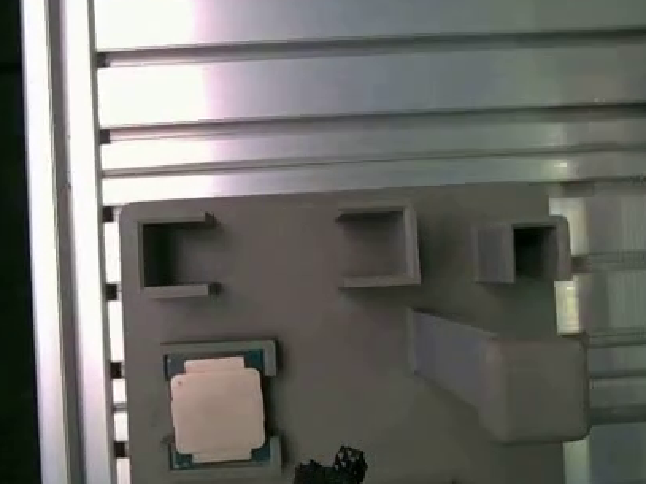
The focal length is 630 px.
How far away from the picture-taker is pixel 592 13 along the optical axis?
1.112 ft

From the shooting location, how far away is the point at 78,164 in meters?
0.315

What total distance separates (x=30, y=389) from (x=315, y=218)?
995 mm

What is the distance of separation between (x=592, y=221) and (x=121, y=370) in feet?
0.844

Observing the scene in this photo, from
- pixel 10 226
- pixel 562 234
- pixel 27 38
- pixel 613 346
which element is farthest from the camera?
pixel 10 226

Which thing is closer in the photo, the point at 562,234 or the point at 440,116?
the point at 562,234

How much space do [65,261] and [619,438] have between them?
0.301 m

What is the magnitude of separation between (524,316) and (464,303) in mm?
32

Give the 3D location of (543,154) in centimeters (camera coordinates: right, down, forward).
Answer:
(11.5, -4.6, 33.6)

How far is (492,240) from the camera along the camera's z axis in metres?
0.299

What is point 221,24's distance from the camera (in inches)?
12.73

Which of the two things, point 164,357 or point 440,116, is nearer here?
point 164,357

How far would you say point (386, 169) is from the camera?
329 millimetres

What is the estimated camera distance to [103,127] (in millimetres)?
318

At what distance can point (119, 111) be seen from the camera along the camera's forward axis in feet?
1.045

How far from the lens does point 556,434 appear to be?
0.594ft

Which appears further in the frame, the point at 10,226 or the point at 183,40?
the point at 10,226

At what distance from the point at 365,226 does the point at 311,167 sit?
0.041 metres

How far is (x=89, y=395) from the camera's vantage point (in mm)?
312

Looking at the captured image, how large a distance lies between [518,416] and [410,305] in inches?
5.57

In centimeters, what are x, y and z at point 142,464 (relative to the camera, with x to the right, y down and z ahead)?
(-9.0, 11.1, 30.7)

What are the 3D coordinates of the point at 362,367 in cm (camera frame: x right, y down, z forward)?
(2.0, 6.3, 31.7)

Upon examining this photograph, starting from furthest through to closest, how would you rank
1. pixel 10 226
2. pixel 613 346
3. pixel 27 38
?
pixel 10 226 → pixel 613 346 → pixel 27 38
